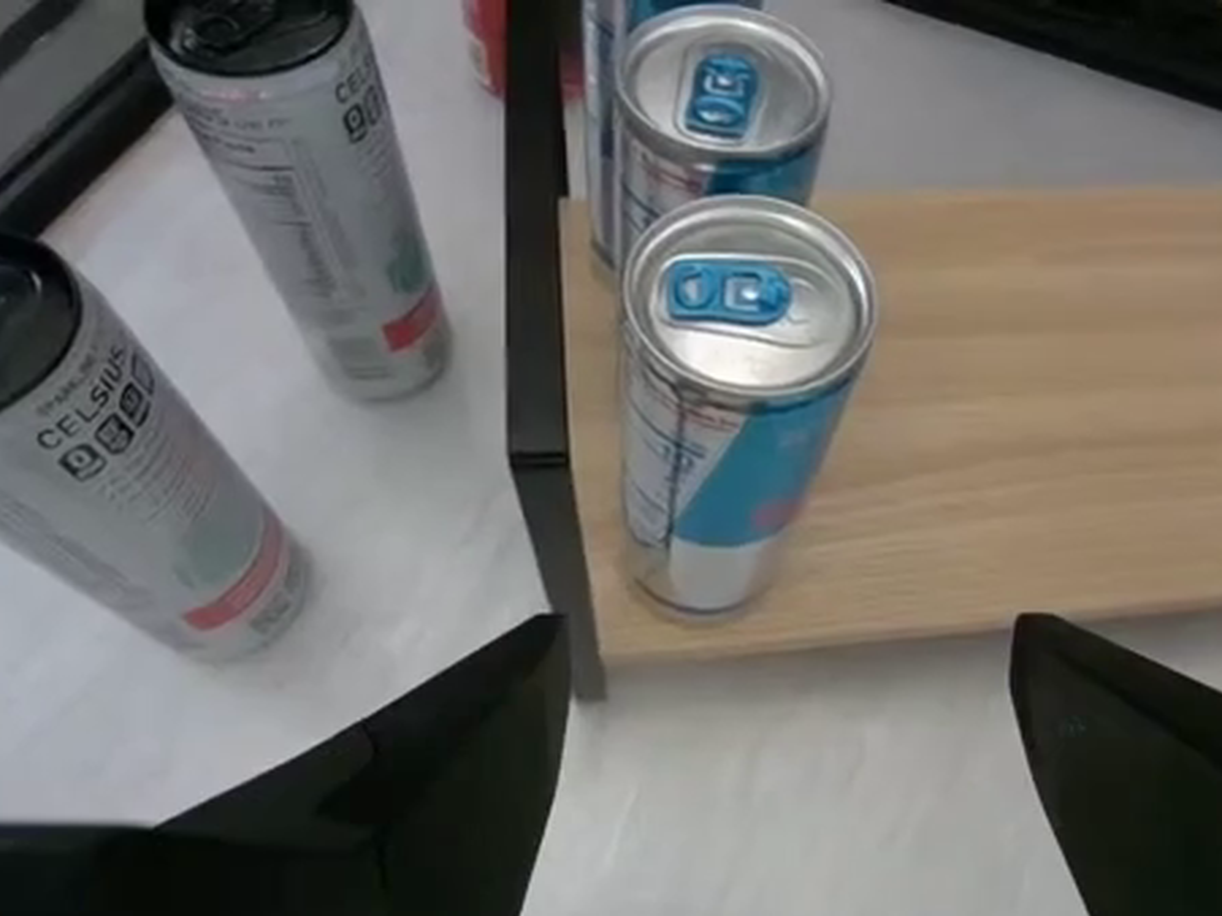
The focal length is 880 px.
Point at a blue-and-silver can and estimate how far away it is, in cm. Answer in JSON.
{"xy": [746, 294], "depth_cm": 17.8}
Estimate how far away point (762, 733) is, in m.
0.32
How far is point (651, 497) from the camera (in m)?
0.22
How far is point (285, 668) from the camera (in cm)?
31.3
